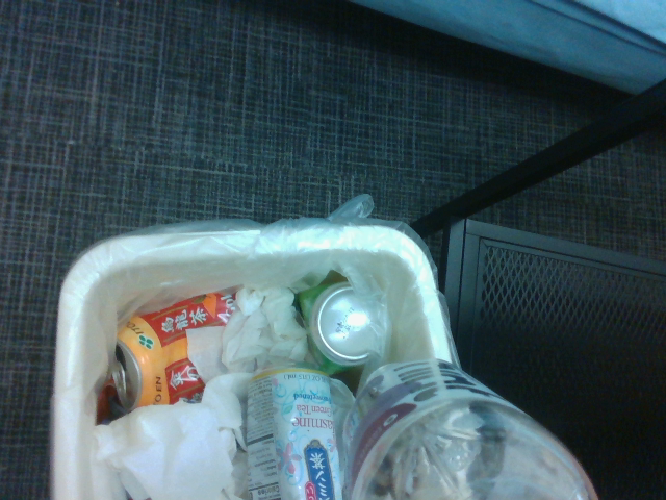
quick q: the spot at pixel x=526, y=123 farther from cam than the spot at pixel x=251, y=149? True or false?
true
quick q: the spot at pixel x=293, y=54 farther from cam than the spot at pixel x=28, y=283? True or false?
true
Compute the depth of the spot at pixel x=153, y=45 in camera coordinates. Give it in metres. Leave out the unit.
0.814
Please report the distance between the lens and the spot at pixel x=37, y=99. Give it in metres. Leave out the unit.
0.764
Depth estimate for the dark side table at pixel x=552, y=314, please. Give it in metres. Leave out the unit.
0.812
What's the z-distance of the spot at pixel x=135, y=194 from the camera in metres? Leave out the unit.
0.777
